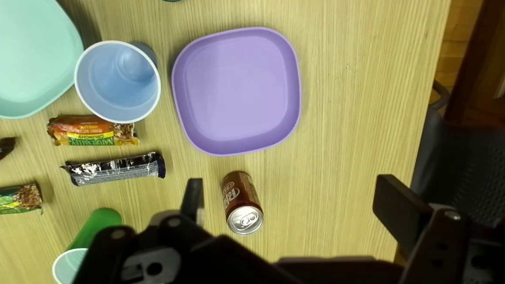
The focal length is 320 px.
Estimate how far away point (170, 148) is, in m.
0.522
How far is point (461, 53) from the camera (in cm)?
131.9
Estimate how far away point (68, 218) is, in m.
0.565
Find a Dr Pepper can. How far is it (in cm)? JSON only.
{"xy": [240, 196], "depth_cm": 49.1}
